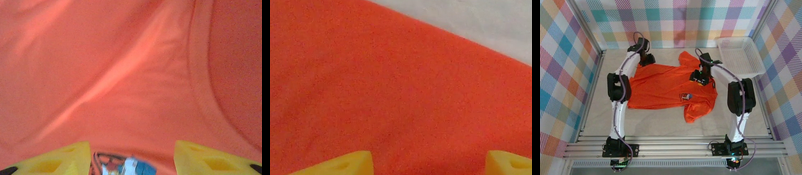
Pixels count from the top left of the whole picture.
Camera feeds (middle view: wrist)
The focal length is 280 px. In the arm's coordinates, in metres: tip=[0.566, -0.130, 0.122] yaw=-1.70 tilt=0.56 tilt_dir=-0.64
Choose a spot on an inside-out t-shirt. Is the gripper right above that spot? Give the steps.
Inside-out t-shirt: at (345, 101)
Spot straight below the gripper: (389, 122)
Error right in the image: about -0.025 m
Error up in the image: about 0.013 m
Image right, in the arm's axes = (cos(yaw), sin(yaw)) = (cos(-1.70), sin(-1.70)) = (-0.129, -0.992)
Image up, in the arm's axes = (-sin(yaw), cos(yaw)) = (0.992, -0.129)
Move = error right * image right + error up * image up = -0.025 * (-0.129, -0.992) + 0.013 * (0.992, -0.129) = (0.016, 0.023) m
New position = tip + move = (0.566, -0.130) + (0.016, 0.023) = (0.582, -0.107) m
Distance to move = sqrt(0.016^2 + 0.023^2) = 0.028 m
Lined up (within 0.02 m)? 0.028 >= 0.02, so no
